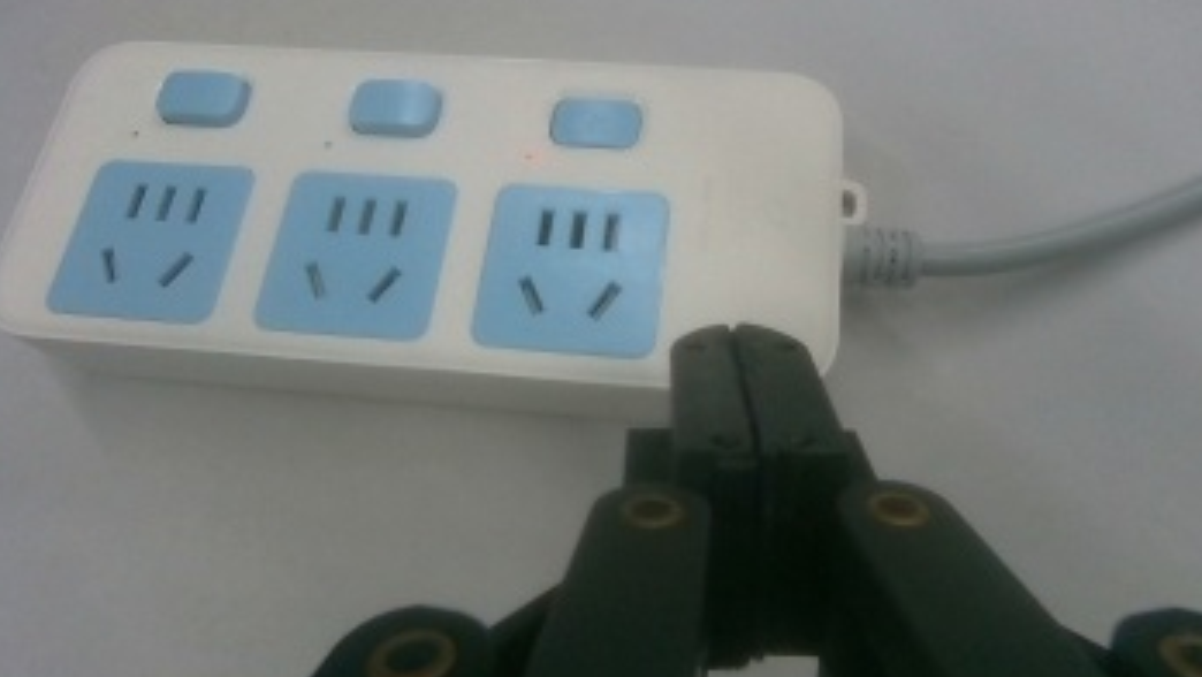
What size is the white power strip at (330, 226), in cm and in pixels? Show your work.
Actual size ≈ 16.3 cm
Edges: (19, 212), (836, 251)
Size in the image = √((836 − 19)² + (251 − 212)²) = 818 px
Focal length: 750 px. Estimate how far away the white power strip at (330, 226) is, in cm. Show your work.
Distance from the camera = focal length × actual size ÷ size in the image = 750 × 16.3 ÷ 818 = 14.9 cm
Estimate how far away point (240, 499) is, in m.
0.158
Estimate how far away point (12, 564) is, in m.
0.155
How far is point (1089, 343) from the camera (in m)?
0.164
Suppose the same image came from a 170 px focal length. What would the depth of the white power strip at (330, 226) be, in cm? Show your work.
Distance from the camera = focal length × actual size ÷ size in the image = 170 × 16.3 ÷ 818 = 3.4 cm
